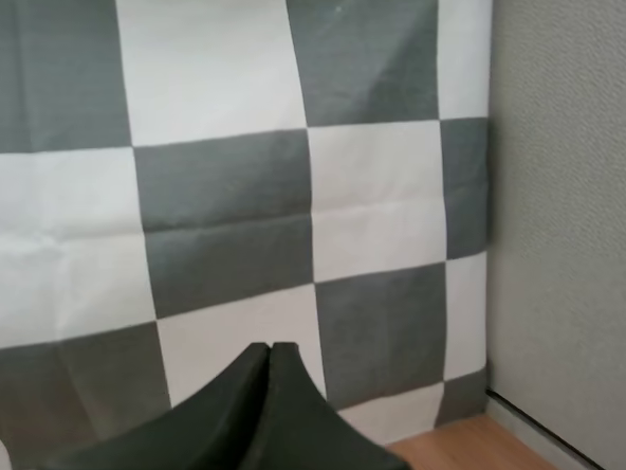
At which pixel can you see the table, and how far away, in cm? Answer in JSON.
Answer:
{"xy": [475, 453], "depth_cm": 49.7}

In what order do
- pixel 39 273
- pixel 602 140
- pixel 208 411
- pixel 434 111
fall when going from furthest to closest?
pixel 434 111 → pixel 602 140 → pixel 39 273 → pixel 208 411

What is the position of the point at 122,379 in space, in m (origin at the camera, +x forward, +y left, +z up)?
(0.374, 0.175, -0.133)

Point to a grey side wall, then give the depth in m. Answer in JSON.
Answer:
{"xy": [570, 198], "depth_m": 0.404}

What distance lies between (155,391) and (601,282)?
44.1 centimetres

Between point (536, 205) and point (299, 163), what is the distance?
0.263 metres

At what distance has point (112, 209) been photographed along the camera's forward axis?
0.351 meters

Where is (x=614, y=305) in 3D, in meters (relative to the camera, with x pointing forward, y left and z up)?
(0.378, -0.286, -0.067)

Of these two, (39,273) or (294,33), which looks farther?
(294,33)

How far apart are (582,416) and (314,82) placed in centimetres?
45.0

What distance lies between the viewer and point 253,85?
38.3cm

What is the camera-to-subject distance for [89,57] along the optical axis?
0.356 metres

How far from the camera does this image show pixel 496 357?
1.742 feet

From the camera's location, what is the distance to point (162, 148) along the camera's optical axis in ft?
1.192

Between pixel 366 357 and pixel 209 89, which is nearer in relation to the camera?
pixel 209 89

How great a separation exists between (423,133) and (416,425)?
1.207 feet

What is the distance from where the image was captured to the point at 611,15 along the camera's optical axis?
34.7 cm

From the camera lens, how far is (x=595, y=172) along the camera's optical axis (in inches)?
14.81

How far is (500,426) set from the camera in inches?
21.36
